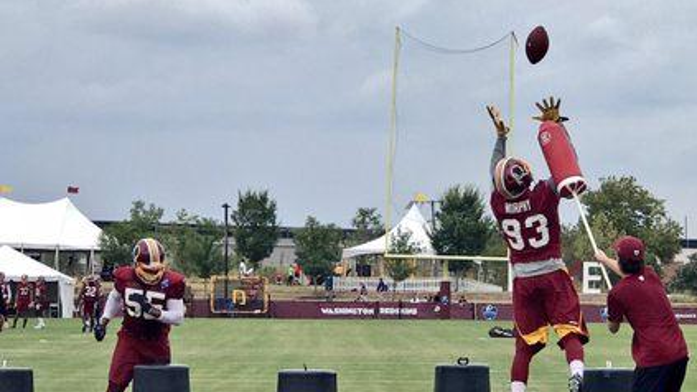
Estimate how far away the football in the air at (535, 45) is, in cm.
1522.7
